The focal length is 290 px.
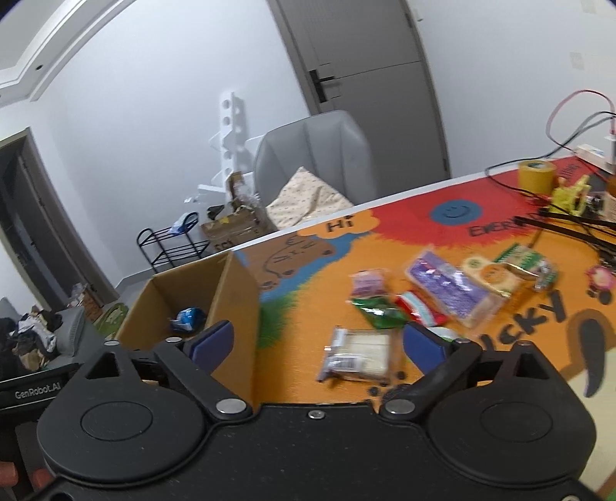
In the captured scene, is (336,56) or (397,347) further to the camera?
(336,56)

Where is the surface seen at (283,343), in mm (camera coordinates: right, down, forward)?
(-40, 112, 349)

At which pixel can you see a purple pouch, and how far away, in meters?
[451,287], 0.296 meters

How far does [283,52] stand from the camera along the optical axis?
5.105ft

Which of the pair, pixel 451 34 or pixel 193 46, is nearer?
pixel 451 34

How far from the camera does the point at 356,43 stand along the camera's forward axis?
1509mm

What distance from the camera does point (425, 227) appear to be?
45.7 centimetres

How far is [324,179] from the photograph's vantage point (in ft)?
3.728

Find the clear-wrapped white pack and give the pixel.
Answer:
(358,357)

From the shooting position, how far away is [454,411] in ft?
0.168

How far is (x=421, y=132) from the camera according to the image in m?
1.822

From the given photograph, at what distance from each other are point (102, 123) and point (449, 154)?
275.4 centimetres

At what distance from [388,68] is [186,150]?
5.074 feet

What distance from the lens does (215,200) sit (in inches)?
70.61

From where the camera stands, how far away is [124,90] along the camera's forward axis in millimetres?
1588

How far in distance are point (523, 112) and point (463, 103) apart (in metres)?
0.585

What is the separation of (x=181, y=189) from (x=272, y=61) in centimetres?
117.0

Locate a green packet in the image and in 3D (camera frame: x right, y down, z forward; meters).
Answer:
[379,310], at (0.067, 0.060, 0.295)

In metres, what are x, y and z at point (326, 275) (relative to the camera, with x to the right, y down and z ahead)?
(0.016, 0.032, 0.440)

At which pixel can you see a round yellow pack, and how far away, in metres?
(491, 276), 0.287 metres

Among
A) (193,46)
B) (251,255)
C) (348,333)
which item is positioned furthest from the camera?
(193,46)
